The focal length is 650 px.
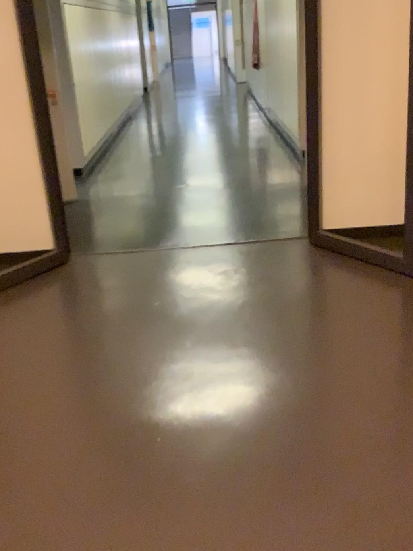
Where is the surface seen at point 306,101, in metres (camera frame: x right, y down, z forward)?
(0.62, -1.08, 4.00)

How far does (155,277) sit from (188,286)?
274mm

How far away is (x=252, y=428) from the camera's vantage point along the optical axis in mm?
2480

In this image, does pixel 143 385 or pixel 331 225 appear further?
pixel 331 225

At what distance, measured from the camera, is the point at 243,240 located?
14.8 feet

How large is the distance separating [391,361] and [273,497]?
3.31ft

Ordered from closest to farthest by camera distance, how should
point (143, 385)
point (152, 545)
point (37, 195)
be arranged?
point (152, 545) → point (143, 385) → point (37, 195)

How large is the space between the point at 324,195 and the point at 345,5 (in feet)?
3.89

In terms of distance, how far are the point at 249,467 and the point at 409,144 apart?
2064mm

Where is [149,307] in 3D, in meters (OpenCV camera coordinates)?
(-0.32, 0.18, 3.59)

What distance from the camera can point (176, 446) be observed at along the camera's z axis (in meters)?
2.40

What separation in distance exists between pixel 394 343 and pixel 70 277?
2.04m

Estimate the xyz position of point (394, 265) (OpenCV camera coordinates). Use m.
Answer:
(1.11, -0.06, 3.88)

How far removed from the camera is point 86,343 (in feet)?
10.6

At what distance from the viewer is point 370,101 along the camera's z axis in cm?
406

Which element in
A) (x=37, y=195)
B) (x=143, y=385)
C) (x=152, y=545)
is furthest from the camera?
(x=37, y=195)

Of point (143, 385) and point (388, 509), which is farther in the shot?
point (143, 385)

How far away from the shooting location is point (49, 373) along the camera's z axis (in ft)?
9.72

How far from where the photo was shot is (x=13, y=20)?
12.4 ft

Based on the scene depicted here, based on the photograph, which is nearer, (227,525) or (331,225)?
(227,525)

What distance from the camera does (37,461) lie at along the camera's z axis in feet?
7.76

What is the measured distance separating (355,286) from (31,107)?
2.26 meters

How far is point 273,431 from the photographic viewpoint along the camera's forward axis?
2453 mm
